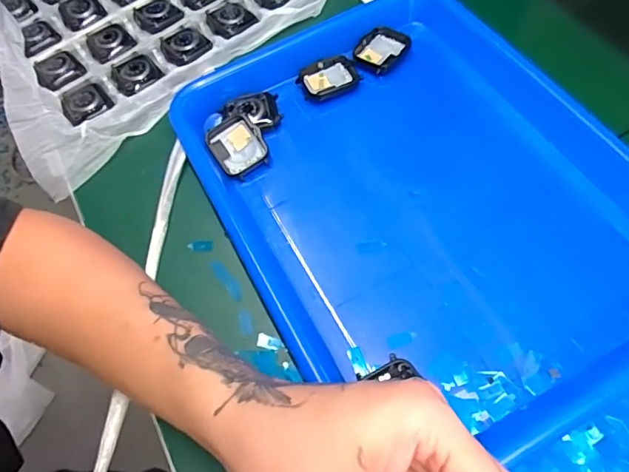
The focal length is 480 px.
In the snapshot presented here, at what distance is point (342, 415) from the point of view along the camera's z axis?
7.09 inches

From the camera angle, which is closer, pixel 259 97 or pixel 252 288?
pixel 252 288

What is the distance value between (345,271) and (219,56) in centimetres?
22.6

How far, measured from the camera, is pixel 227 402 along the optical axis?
0.196 metres

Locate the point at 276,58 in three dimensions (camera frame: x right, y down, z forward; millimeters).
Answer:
(-31, -143, 385)

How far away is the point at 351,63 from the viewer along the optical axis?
391 millimetres

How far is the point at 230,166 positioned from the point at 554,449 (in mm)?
273

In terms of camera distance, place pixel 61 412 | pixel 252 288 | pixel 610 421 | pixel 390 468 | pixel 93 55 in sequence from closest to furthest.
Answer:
pixel 390 468
pixel 610 421
pixel 252 288
pixel 93 55
pixel 61 412

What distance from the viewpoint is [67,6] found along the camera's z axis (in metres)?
0.463

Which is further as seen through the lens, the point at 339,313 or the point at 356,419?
the point at 339,313

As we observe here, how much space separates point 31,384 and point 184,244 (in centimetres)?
90.0

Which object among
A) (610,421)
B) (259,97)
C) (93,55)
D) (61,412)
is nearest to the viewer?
(610,421)

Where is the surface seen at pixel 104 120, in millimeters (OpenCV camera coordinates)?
(-169, -93, 383)

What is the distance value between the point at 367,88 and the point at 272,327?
20.6cm

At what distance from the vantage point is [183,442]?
0.269 m

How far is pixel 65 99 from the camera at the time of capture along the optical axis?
1.322 feet

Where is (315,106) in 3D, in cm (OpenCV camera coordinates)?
(0.1, -10.3, 37.9)

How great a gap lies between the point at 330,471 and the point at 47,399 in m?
1.066

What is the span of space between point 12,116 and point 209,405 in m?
0.316

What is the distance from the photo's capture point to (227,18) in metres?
0.431

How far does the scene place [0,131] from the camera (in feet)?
4.553

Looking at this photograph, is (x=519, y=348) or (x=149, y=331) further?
(x=519, y=348)

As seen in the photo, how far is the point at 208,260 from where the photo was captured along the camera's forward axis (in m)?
0.334
